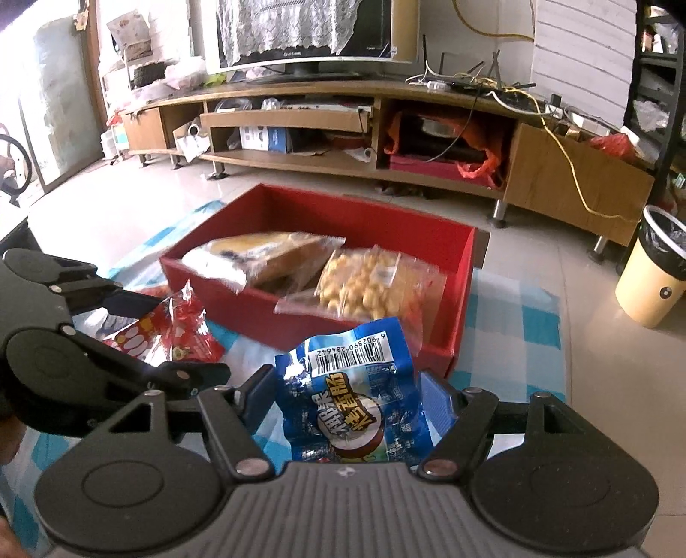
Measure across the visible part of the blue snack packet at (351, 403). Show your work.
Real size ≈ 5.9 cm
Endpoints: (283, 421), (416, 387)
Apparent size = √((416 - 283)² + (421 - 387)²) = 137 px
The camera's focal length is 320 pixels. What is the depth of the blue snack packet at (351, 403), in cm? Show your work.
Distance from the camera = focal length × real size / apparent size = 320 × 5.9 / 137 = 13.8 cm
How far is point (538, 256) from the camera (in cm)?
81.6
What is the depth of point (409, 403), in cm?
13.0
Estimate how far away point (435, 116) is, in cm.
79.7
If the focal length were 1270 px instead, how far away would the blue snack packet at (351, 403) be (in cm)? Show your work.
Distance from the camera = focal length × real size / apparent size = 1270 × 5.9 / 137 = 54.7 cm
